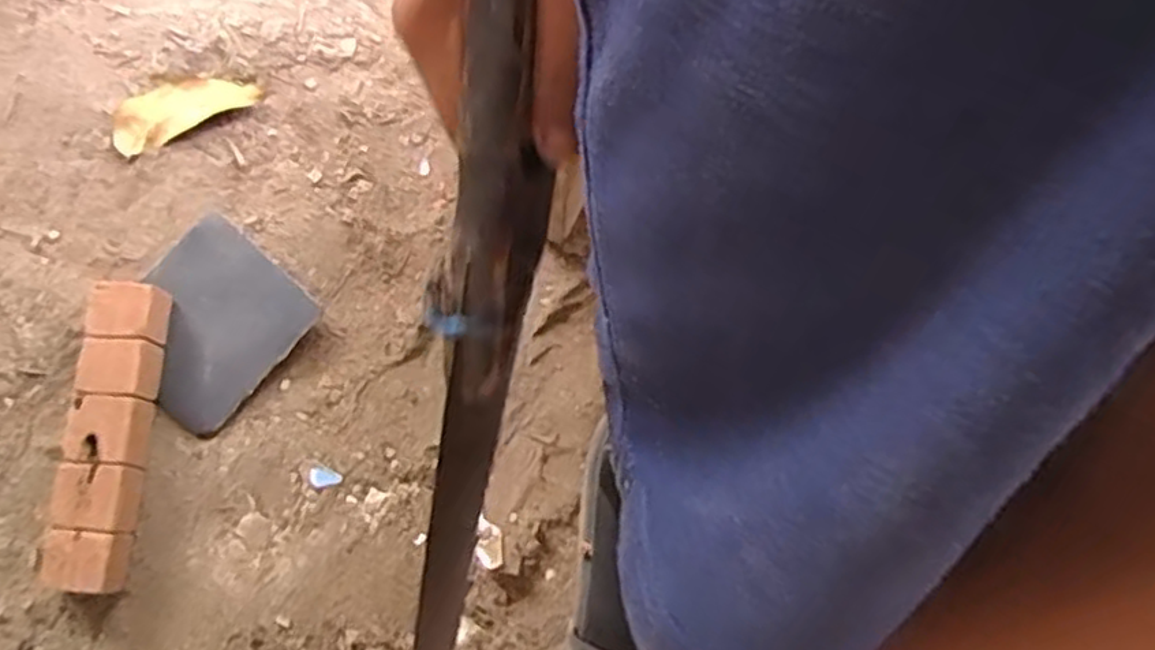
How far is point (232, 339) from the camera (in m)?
0.560
